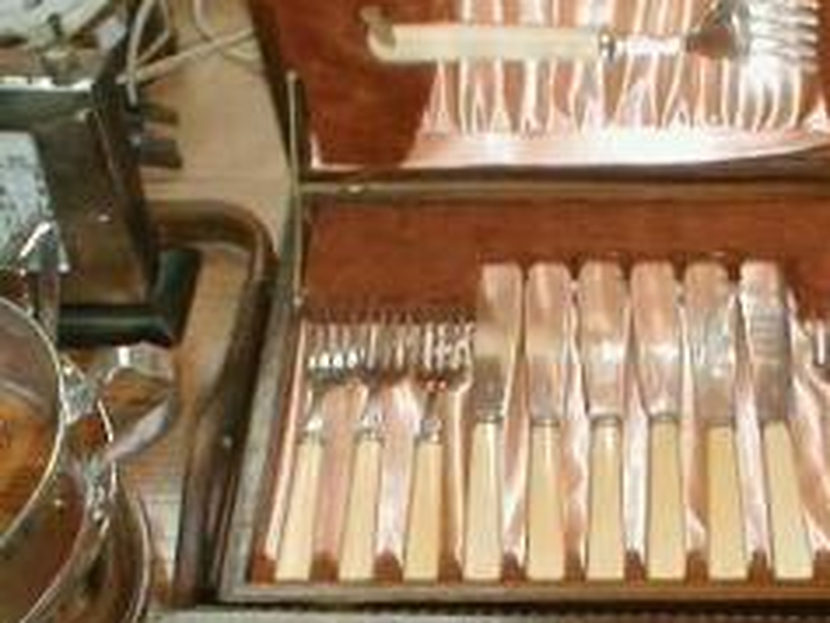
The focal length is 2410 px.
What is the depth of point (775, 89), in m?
1.236
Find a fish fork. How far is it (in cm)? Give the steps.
Location: (709, 40)
Endpoints: (369, 47), (817, 26)
Size in the image = sqrt((817 - 369)^2 + (47 - 26)^2) = 448 px
Actual size: about 22.3 cm
Distance = focal length * actual size / size in the image = 2410 * 22.3 / 448 = 120.0 cm
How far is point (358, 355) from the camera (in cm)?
122.6
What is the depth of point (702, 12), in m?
1.219
